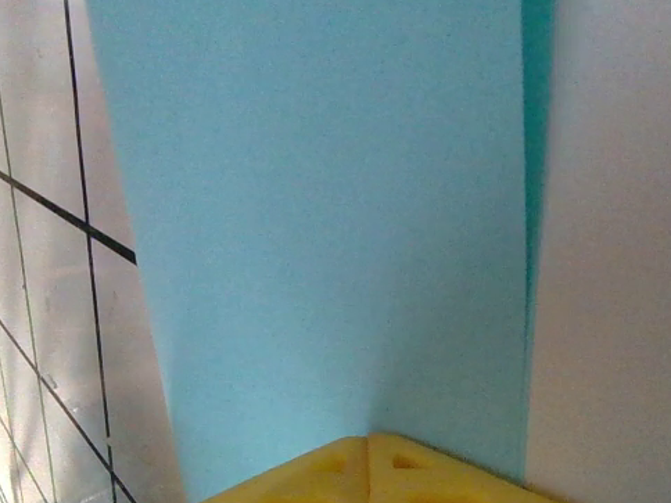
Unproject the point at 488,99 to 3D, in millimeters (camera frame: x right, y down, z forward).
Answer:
(16, -16, 58)

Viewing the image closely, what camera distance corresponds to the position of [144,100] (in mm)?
116

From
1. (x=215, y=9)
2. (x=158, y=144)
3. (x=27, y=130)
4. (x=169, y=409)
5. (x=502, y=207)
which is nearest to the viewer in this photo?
(x=502, y=207)

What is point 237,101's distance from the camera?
92 mm

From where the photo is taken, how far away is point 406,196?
0.069 metres

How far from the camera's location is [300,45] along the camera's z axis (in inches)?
3.07

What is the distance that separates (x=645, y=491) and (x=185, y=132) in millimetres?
93

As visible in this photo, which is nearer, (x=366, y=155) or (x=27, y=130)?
(x=366, y=155)

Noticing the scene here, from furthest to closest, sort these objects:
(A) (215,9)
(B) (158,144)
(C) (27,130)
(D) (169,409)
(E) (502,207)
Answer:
(C) (27,130), (D) (169,409), (B) (158,144), (A) (215,9), (E) (502,207)

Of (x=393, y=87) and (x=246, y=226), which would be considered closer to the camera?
(x=393, y=87)

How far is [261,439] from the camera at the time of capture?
0.363 ft

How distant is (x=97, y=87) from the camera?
0.132m

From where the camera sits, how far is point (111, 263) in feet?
0.491

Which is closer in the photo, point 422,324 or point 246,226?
point 422,324

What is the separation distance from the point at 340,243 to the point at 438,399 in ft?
0.086

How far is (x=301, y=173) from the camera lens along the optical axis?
0.084 meters

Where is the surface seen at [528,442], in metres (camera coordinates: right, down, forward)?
(0.022, 0.022, 0.062)

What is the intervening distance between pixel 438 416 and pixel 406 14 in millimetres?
51

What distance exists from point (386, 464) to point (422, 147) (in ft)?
0.144

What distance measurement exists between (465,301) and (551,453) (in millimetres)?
19

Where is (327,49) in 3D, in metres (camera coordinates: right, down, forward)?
(-0.001, -0.027, 0.074)

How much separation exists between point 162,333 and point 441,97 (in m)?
0.097

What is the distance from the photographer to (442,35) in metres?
0.061
